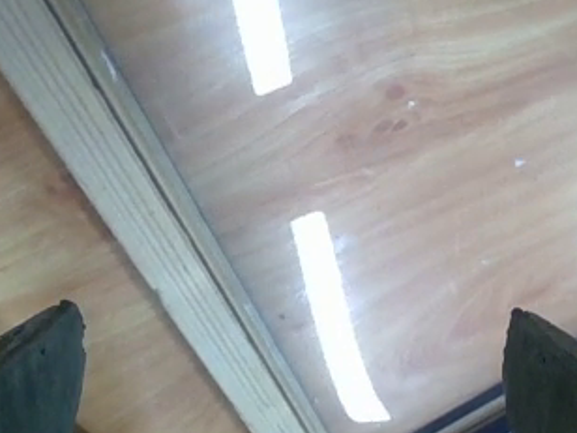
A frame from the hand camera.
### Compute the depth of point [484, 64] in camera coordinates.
23.4 cm

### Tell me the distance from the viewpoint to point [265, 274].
24.9 cm

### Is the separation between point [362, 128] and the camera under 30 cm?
yes

